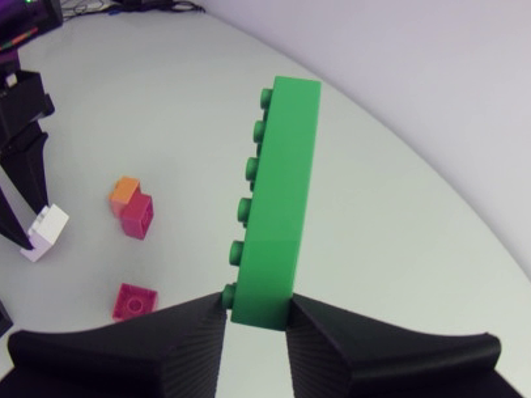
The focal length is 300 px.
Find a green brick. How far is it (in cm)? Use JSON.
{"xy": [277, 197], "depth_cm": 12.1}
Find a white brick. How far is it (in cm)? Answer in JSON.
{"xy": [46, 228], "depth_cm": 19.5}
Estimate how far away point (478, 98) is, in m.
0.367
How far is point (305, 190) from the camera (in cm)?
12.2
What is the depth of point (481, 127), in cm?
38.6
